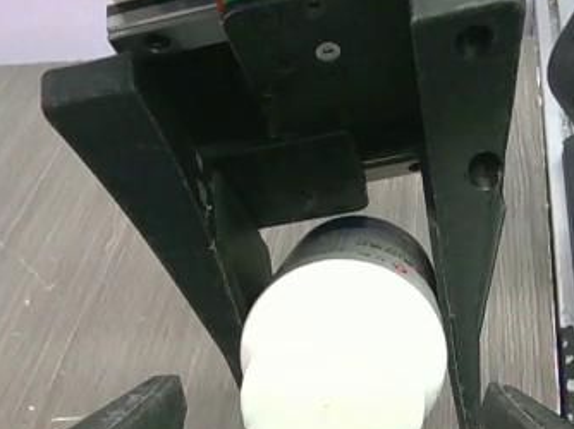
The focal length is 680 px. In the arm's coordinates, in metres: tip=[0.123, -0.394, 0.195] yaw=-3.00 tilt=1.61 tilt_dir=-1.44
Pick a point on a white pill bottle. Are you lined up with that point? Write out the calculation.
White pill bottle: pixel (342, 340)
Going straight down, the gripper lands at: (330, 393)
Offset right in the picture ≈ 0.005 m
Offset up in the picture ≈ 0.000 m
Picture right, in the arm's axes = (cos(yaw), sin(yaw)) = (cos(-3.00), sin(-3.00)) = (-0.990, -0.141)
Picture up, in the arm's axes = (-sin(yaw), cos(yaw)) = (0.141, -0.990)
Move = offset right · picture right + offset up · picture up = 0.005 · (-0.990, -0.141) + 0.000 · (0.141, -0.990) = (-0.005, -0.001) m
Target = tip + move = (0.123, -0.394) + (-0.005, -0.001) = (0.118, -0.395) m
Distance to move = √((-0.005)² + (-0.001)²) = 0.005 m
Lined up (within 0.02 m)? 0.005 < 0.02, so yes
